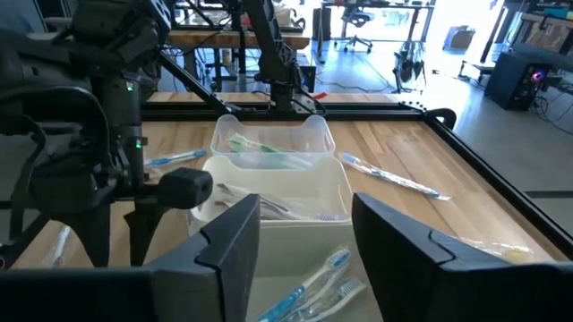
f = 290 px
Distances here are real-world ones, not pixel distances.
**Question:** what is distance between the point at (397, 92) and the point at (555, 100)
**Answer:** The point at (555, 100) lies at a distance from the point at (397, 92) of about 148.1 cm.

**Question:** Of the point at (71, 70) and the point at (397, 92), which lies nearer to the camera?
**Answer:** Between the point at (397, 92) and the point at (71, 70), the nearer to the camera turns out to be the point at (71, 70).

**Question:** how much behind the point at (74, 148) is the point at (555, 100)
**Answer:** Compared with the point at (74, 148), the point at (555, 100) is farther from the lens by 255.0 cm.

